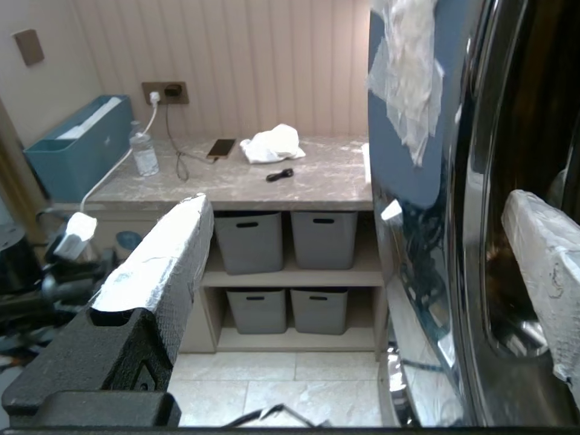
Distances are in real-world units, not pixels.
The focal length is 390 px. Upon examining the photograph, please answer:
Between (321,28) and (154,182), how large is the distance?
0.81m

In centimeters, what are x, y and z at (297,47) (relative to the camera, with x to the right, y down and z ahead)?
(3.0, -63.5, 146.7)

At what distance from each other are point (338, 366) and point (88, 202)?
1170mm

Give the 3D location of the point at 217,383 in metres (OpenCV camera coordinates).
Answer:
(-0.300, 0.695, 1.679)

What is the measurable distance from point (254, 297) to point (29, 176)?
0.88 metres

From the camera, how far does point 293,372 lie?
1695 mm

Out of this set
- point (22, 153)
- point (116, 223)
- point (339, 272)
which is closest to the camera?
point (22, 153)

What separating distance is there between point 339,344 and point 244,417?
0.50 metres

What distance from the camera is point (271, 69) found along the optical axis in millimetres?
1523

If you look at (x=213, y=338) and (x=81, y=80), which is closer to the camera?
(x=81, y=80)

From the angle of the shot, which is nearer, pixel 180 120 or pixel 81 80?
pixel 81 80

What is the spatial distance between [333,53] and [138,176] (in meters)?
0.84

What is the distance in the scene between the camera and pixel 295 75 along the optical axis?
1.53m

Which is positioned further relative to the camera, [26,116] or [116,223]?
[116,223]

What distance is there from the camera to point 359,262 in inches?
63.48

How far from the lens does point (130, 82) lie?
1603 millimetres

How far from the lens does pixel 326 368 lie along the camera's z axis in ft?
5.58

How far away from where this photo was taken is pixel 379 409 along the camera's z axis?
1543mm

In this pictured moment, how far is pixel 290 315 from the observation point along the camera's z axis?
183.4cm

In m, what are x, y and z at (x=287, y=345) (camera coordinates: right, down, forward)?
(-0.010, 0.571, 1.761)

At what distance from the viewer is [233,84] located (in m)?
1.57

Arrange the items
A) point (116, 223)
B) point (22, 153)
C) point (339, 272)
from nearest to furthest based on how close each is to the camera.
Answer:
point (22, 153) < point (116, 223) < point (339, 272)

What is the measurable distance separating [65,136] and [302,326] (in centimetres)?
116.6
